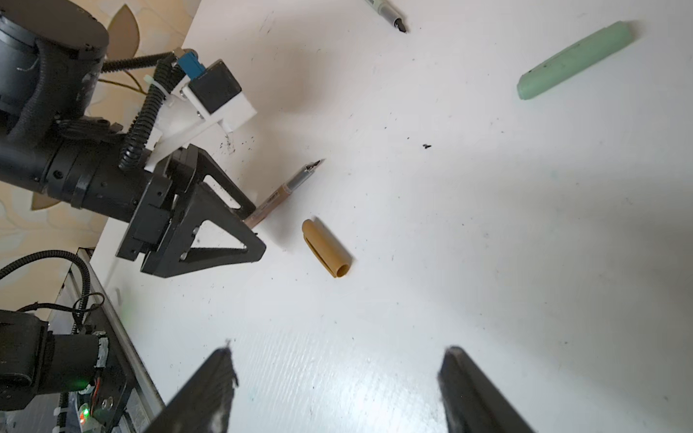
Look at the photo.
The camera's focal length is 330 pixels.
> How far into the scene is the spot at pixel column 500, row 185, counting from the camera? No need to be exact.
About 21 centimeters
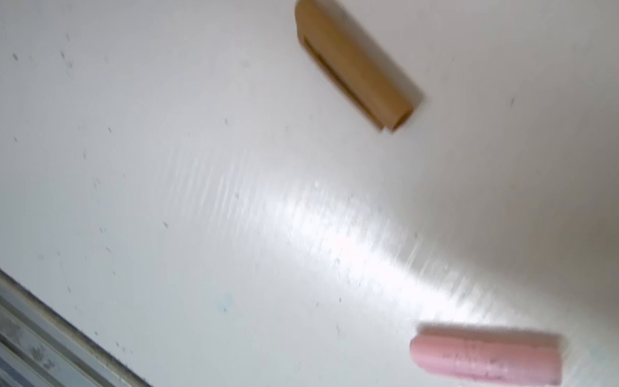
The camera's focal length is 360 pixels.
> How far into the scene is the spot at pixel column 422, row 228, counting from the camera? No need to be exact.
About 14 centimeters
